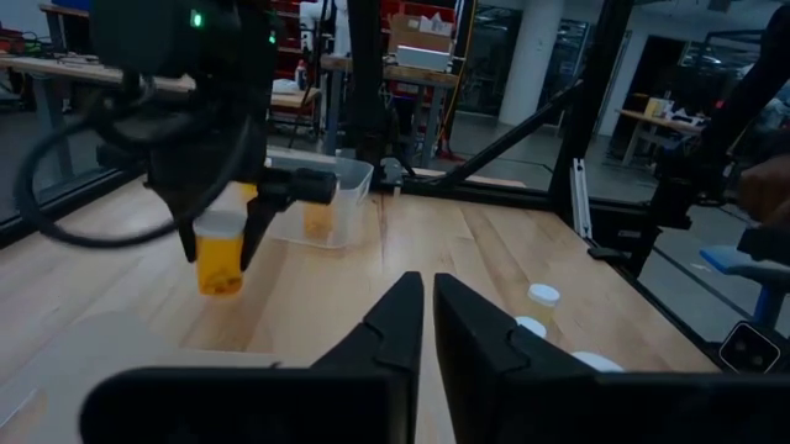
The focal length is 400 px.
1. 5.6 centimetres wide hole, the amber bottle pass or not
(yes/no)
yes
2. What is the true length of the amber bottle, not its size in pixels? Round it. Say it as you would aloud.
eight centimetres
